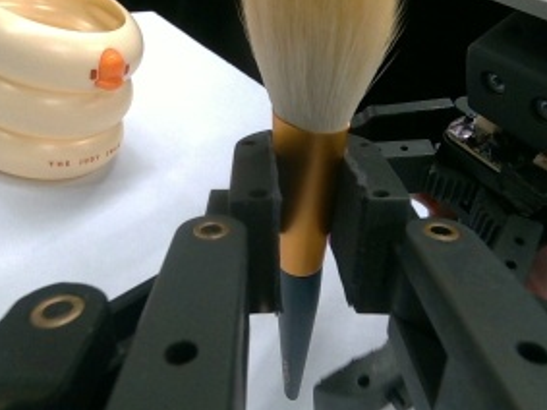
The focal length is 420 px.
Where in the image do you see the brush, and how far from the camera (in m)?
(306,180), 0.102 m

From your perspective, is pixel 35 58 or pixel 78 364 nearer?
pixel 78 364

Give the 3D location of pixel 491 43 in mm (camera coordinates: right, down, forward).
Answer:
(77, -57, 146)

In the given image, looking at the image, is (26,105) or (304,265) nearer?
(304,265)

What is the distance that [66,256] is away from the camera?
0.24m

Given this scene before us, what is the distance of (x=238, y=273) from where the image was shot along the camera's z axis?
0.06 meters

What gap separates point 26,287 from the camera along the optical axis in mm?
214

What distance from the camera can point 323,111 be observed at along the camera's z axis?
9.2cm

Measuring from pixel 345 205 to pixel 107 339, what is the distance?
0.185 feet

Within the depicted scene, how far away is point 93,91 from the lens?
233mm

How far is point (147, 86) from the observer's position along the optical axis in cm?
41.2

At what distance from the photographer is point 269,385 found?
8.99 inches

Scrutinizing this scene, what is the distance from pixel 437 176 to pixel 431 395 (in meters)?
0.12

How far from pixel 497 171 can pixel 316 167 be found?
0.09 m

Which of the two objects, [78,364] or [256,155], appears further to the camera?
[256,155]

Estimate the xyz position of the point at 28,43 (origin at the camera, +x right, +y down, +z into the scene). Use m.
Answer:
(-0.120, -0.079, 0.205)

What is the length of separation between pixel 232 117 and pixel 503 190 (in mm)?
324

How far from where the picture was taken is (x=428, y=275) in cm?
6.5
